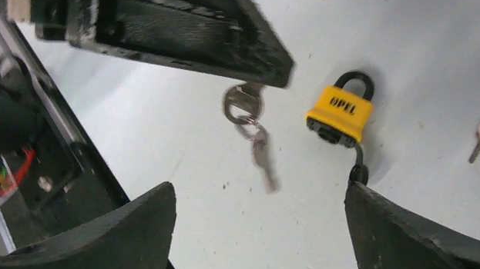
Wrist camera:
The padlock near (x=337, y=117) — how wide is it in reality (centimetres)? 4.3
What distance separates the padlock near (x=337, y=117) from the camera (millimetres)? 265
